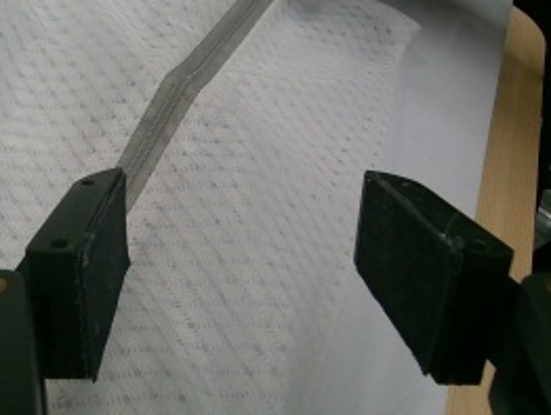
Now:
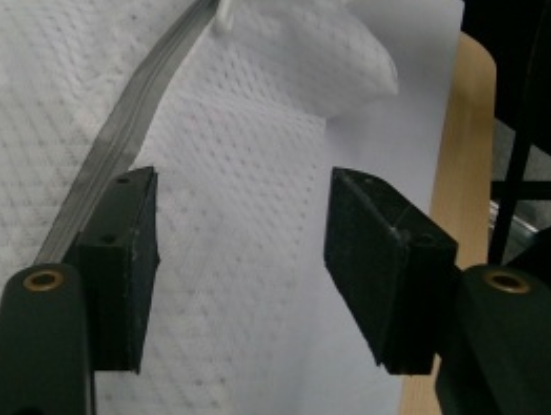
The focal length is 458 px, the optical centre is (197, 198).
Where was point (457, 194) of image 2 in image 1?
[504, 168]
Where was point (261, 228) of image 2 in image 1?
[317, 187]
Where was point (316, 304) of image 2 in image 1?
hidden
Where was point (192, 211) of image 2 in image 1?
[250, 166]
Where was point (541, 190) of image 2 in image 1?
out of view
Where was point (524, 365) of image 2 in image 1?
on the gripper
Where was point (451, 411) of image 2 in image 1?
on the gripper
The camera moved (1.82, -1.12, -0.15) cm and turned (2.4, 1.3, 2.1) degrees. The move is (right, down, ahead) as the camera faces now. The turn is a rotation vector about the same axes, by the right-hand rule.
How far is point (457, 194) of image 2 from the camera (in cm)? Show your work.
Same point in image 1: (504, 168)
Lens distortion: small
With the camera's turn undone = (504, 168) rotated by (-2.4, -1.3, -2.1) degrees = (488, 177)
Disparity in x = 488 - 457 = 31 px
Pixels from centre = 488 - 197 = 291 px
Depth = (focal length * move right - pixels from centre * move ahead) / disparity = (458 * 1.82 - 291 * (-0.15)) / 31 = (833.56 - (-43.65)) / 31 = 877.21 / 31 = 28.3 cm
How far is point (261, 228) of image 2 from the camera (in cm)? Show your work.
Same point in image 1: (317, 187)
Lens distortion: small
With the camera's turn undone = (317, 187) rotated by (-2.4, -1.3, -2.1) degrees = (306, 202)
Disparity in x = 306 - 261 = 45 px
Pixels from centre = 306 - 197 = 109 px
Depth = (focal length * move right - pixels from centre * move ahead) / disparity = (458 * 1.82 - 109 * (-0.15)) / 45 = (833.56 - (-16.35)) / 45 = 849.91 / 45 = 18.9 cm
